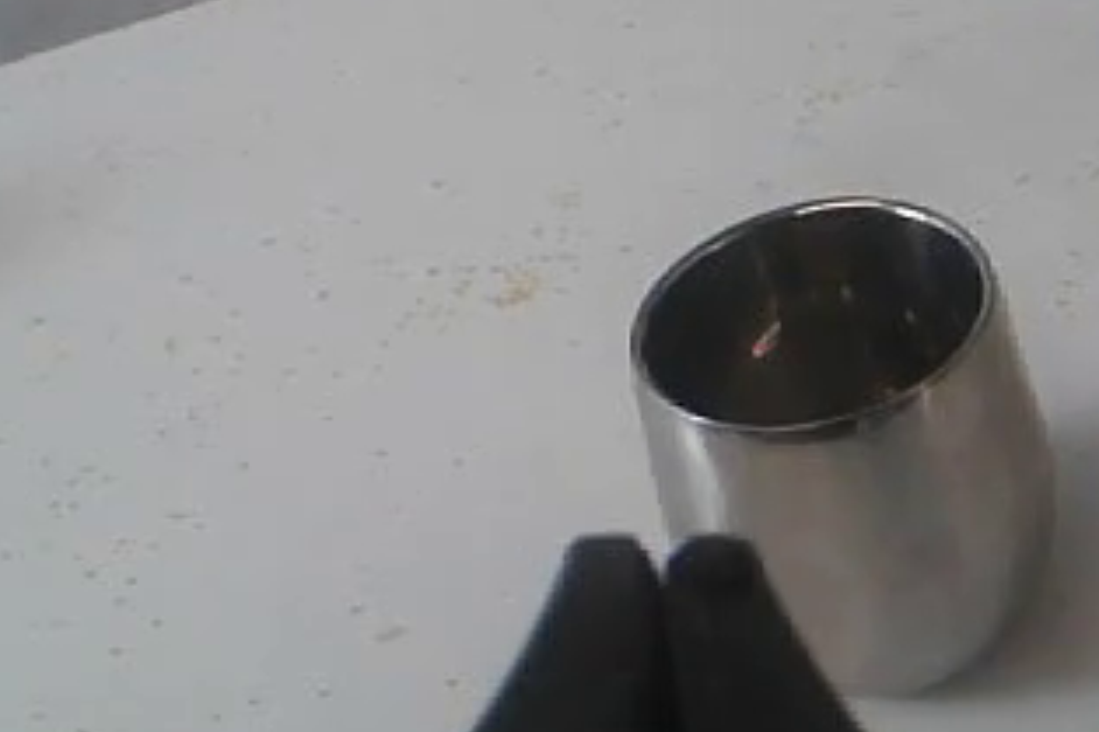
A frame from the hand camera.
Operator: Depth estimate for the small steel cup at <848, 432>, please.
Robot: 28.6 centimeters.
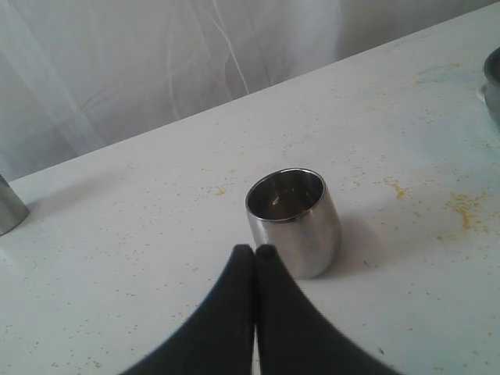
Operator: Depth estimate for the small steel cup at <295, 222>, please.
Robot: 28.6 centimeters.
